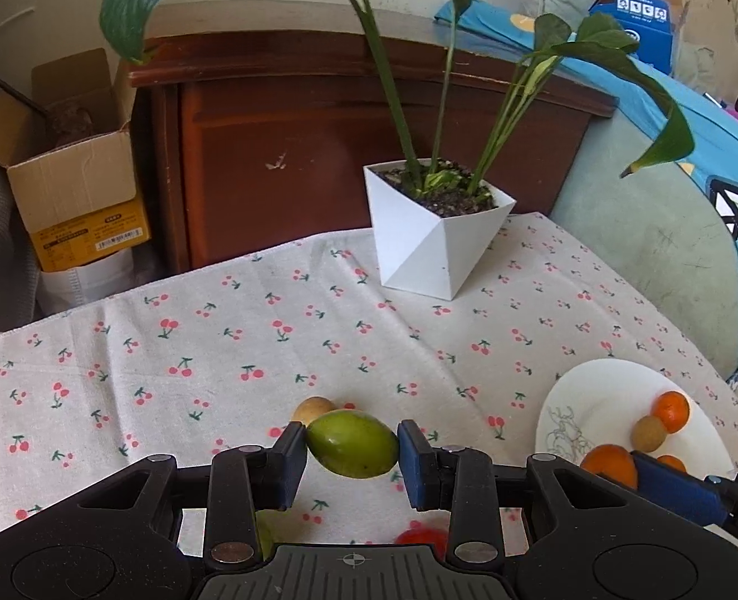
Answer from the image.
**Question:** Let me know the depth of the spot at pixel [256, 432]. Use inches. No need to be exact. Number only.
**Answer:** 8

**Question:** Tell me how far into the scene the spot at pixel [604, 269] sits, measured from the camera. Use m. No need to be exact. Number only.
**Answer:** 0.42

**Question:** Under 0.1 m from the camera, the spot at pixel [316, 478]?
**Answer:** no

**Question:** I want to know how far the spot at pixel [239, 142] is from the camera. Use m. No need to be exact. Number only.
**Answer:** 0.25

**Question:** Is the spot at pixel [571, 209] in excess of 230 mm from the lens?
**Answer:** yes

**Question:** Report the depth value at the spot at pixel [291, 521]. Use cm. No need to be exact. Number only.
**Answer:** 18

